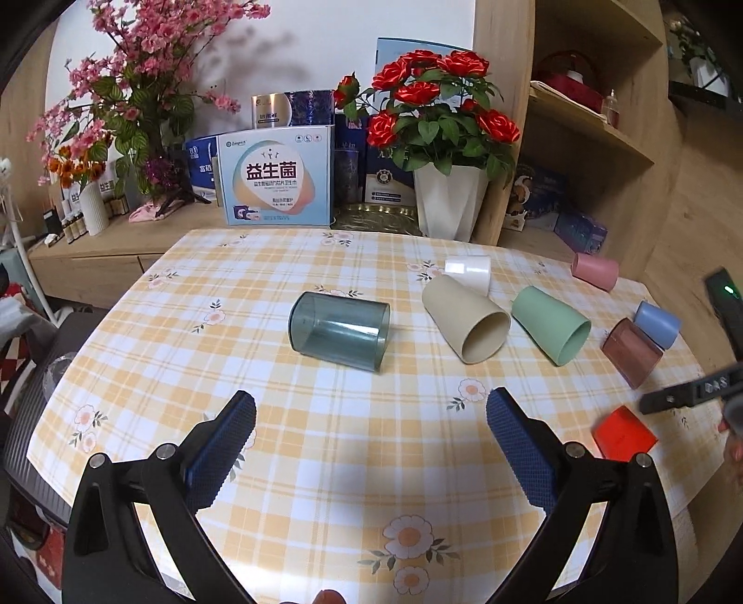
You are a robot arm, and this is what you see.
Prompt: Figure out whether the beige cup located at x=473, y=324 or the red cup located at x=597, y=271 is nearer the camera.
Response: the beige cup

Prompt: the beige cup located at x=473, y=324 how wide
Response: about 6.5 cm

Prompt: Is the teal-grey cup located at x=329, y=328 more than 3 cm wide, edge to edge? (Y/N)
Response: Y

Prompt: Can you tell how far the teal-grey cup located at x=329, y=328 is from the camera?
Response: about 26.8 cm

